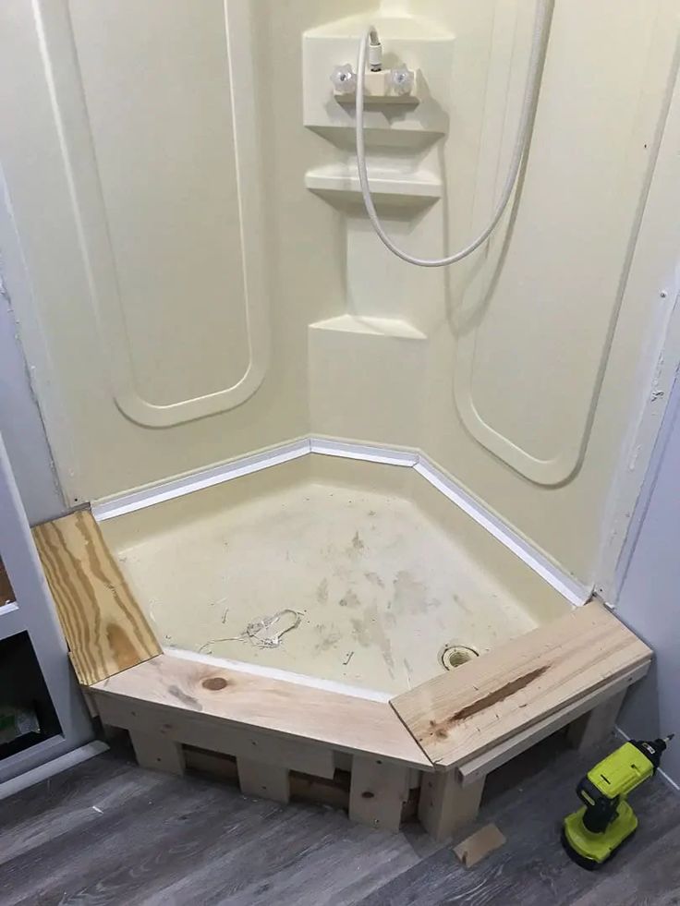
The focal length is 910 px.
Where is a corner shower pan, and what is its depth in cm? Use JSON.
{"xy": [327, 635], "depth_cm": 159.9}
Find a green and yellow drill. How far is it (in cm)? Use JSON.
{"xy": [609, 802], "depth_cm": 129.0}
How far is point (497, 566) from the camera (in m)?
1.678
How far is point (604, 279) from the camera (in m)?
1.330
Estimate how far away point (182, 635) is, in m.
1.593
